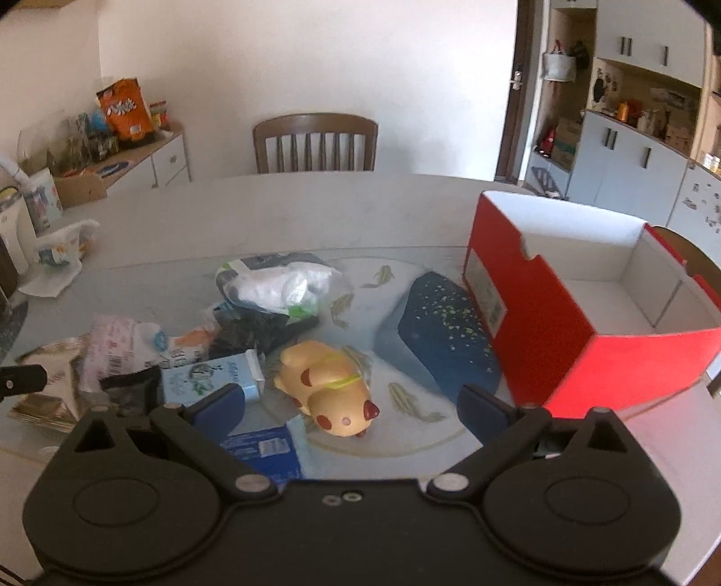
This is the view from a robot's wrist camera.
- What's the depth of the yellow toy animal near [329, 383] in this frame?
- Depth: 21.5 centimeters.
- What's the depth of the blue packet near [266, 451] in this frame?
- Depth: 20.5 centimeters.
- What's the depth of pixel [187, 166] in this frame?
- Depth: 113.6 centimeters.
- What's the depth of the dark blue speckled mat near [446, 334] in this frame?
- Depth: 31.4 centimeters.
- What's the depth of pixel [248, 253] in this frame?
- Depth: 41.1 centimeters.
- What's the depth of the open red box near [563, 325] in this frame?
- Depth: 19.0 centimeters.
